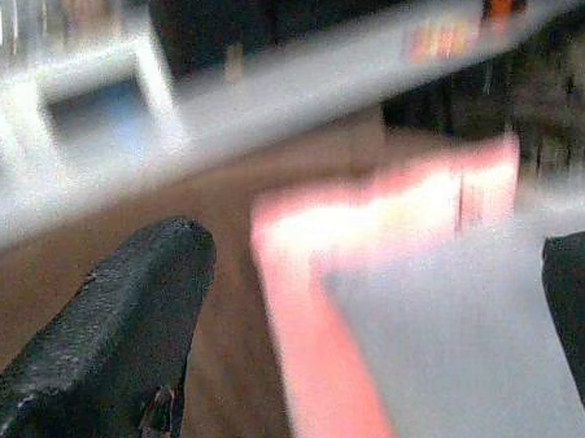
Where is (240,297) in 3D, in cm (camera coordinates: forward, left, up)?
(56.0, 5.2, -8.1)

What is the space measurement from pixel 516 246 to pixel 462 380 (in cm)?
11.4

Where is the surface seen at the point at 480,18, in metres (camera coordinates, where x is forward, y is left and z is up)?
(1.030, -0.376, 0.400)

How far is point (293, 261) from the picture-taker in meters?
0.52

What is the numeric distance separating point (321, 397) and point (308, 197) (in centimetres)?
19.0

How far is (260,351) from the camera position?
0.56 meters

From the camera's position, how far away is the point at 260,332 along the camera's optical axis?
56.0 centimetres

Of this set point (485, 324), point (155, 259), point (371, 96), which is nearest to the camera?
point (155, 259)

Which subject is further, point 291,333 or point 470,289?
point 291,333

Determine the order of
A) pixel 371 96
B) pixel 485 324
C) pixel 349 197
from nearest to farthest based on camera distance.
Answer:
pixel 485 324, pixel 349 197, pixel 371 96

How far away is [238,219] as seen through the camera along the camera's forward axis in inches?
22.99

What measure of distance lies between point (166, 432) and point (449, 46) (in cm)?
104.8

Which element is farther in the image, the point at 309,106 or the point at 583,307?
the point at 309,106

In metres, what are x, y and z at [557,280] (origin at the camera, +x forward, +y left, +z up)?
(0.094, -0.048, -0.011)

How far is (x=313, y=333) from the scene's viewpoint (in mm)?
487

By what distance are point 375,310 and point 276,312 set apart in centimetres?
13.1

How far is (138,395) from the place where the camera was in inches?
2.81

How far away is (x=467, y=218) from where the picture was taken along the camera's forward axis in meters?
0.44

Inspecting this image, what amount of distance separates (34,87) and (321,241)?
99.4cm

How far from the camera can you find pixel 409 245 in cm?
45.2

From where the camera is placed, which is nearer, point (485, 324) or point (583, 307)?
point (583, 307)

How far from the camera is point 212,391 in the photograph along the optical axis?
54.1 cm

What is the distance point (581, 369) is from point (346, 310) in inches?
14.75
